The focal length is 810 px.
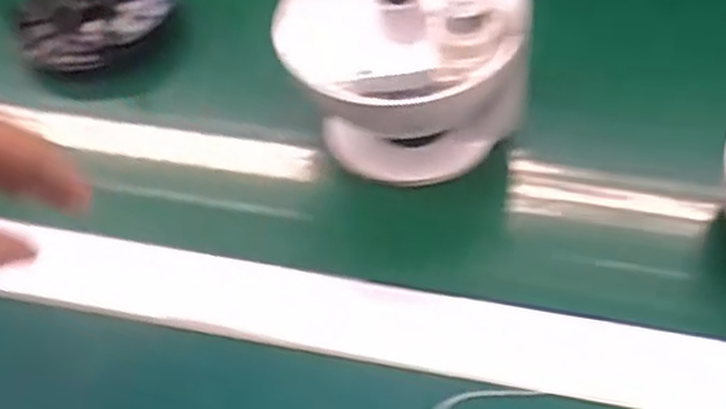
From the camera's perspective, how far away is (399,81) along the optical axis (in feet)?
1.310

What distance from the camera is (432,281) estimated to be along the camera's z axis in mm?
475

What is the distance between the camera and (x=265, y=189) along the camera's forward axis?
450mm

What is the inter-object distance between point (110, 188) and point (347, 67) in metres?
0.128

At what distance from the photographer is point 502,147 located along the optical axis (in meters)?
0.458

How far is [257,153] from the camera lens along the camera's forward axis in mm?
441

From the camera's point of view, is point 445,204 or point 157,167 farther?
point 445,204

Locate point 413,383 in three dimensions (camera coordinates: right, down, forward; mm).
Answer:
(23, 80, 358)

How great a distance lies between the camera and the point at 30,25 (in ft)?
1.797

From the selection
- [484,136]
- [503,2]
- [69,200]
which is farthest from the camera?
[484,136]

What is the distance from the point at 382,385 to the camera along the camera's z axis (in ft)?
1.176

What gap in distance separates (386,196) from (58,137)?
17.7 centimetres

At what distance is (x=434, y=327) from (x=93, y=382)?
6.54 inches

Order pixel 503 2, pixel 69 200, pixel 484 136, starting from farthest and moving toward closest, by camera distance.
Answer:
pixel 484 136
pixel 503 2
pixel 69 200

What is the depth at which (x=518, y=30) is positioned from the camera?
0.393 meters

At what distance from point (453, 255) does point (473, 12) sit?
5.87 inches

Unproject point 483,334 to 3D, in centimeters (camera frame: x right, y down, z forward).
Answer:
(6.3, 6.8, 41.9)

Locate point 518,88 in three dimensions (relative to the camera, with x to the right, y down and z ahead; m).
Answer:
(0.082, -0.061, 0.423)

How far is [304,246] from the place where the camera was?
0.469 m

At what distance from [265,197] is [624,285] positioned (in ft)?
0.685

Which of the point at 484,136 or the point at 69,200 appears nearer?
the point at 69,200

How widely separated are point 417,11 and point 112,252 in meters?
0.183

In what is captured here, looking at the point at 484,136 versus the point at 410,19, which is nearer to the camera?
the point at 410,19
